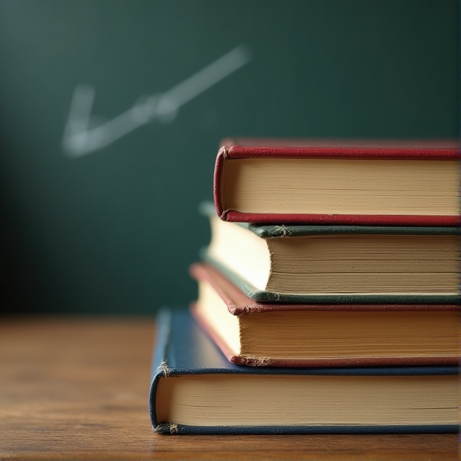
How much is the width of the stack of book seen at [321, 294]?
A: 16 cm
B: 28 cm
A
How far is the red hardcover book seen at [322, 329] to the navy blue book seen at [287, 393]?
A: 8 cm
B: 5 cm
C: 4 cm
C
